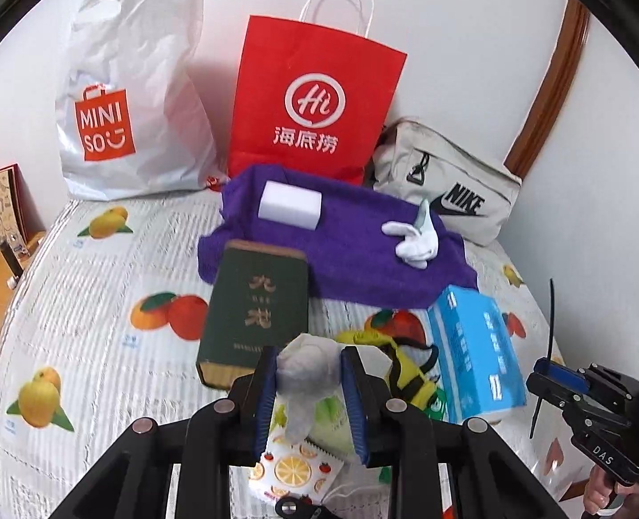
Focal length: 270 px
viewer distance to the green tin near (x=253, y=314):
193 mm
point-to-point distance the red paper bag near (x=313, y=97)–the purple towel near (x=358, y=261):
243 mm
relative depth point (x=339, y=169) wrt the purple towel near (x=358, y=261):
74 mm
